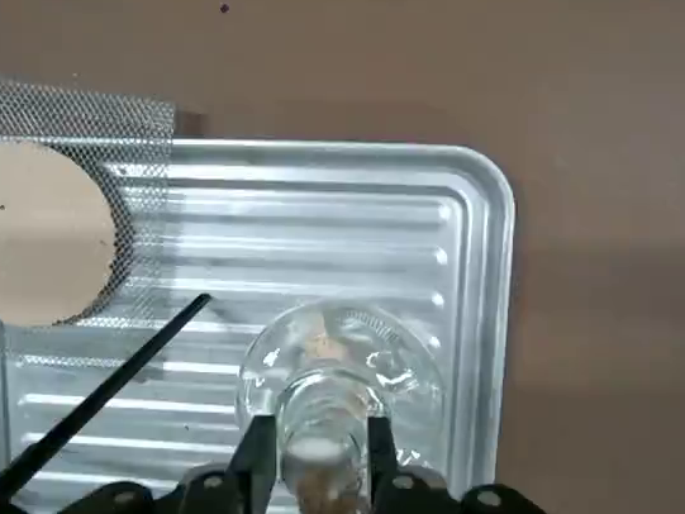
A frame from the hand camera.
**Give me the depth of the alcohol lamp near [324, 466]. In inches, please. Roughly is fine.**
about 5 in

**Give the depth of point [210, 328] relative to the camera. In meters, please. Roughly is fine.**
about 0.23 m

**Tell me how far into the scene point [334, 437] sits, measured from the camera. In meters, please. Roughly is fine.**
about 0.14 m

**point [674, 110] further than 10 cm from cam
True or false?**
true

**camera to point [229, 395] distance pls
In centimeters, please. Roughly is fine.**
about 23 cm

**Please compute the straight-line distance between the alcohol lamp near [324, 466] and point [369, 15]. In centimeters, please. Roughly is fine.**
about 18 cm

